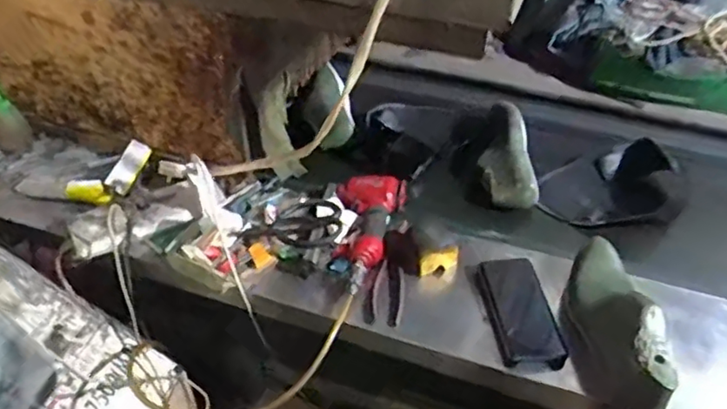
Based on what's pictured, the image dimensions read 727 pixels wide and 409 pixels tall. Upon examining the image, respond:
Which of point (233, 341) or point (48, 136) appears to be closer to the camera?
point (48, 136)

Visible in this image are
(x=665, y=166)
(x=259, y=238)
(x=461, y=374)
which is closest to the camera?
(x=461, y=374)

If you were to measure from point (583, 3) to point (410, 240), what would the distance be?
64.5 cm

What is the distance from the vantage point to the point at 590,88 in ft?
4.07

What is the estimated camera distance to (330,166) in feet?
3.84

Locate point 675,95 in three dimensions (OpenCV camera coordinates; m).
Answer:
(0.583, -0.204, 1.159)

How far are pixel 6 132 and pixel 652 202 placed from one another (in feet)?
3.71

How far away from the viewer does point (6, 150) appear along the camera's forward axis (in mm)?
1114

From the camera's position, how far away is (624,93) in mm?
1204

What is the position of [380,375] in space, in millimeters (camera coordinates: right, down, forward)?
(37, 372, 1350)

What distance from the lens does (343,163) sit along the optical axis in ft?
3.85

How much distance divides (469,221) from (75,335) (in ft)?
2.10

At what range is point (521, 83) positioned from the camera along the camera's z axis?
4.226 feet

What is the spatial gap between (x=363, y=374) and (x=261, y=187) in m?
0.54

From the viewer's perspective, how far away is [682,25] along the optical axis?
45.09 inches

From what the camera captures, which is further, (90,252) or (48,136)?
(48,136)

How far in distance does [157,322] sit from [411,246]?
65.9 centimetres

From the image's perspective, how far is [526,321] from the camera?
0.84 metres

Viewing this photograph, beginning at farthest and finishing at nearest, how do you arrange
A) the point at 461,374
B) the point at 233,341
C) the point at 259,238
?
the point at 233,341, the point at 259,238, the point at 461,374

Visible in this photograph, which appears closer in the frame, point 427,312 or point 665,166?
point 427,312

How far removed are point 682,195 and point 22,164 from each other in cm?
113.9

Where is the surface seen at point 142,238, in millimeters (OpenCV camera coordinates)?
(-342, 53, 959)

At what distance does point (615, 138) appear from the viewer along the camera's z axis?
116.9cm
